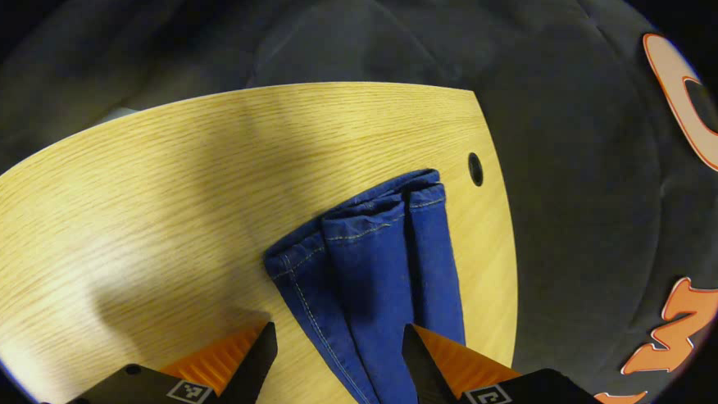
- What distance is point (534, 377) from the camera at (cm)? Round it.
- About 6 centimetres from the camera.
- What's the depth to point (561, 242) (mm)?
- Looks like 417 millimetres.
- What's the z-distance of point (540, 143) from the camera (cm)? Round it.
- Roughly 39 centimetres from the viewpoint.
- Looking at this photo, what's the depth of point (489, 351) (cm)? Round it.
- It's 40 centimetres away.
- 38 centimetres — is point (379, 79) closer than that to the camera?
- no
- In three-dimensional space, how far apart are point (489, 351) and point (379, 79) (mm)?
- 668 millimetres
